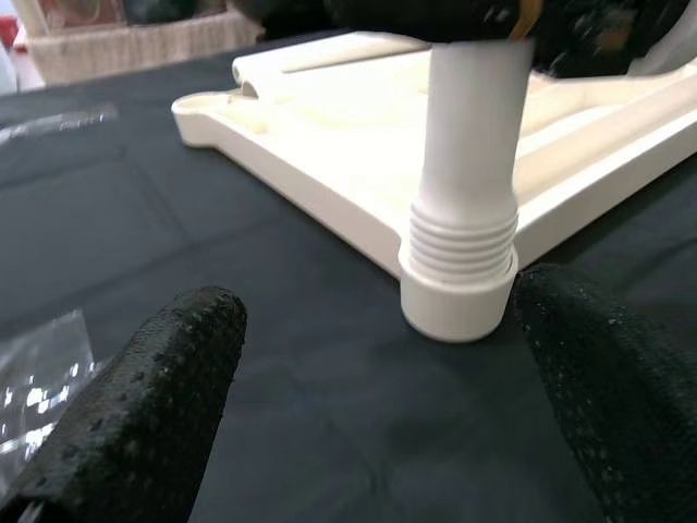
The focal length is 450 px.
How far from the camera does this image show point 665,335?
68mm

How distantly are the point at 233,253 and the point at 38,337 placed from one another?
0.125 metres

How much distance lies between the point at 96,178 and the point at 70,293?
7.31 inches

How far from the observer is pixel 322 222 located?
0.314 m

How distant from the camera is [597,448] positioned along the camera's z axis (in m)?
0.073

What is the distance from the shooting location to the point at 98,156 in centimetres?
46.9

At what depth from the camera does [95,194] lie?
0.398m

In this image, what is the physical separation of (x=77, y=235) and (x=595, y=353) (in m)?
0.375

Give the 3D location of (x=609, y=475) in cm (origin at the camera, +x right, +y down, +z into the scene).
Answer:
(4.1, 3.4, 7.0)

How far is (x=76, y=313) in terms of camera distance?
10.67 inches

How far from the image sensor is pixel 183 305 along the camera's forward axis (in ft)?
0.274

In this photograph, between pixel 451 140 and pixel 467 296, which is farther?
pixel 467 296

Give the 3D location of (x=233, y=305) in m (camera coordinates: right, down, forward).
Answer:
(-0.025, 0.009, 0.093)

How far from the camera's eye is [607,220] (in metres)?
0.299

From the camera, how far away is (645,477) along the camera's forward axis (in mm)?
63

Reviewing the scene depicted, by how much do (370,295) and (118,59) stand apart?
1.052 meters

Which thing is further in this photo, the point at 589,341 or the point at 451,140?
the point at 451,140

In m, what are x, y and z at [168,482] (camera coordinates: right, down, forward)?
(-0.026, 0.032, 0.063)

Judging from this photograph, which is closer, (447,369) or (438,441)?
(438,441)

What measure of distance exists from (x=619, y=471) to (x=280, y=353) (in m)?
0.184

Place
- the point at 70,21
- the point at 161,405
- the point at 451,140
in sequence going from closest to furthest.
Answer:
the point at 161,405, the point at 451,140, the point at 70,21

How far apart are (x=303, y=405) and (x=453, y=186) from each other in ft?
0.396

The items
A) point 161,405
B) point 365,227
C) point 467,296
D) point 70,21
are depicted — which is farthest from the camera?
point 70,21
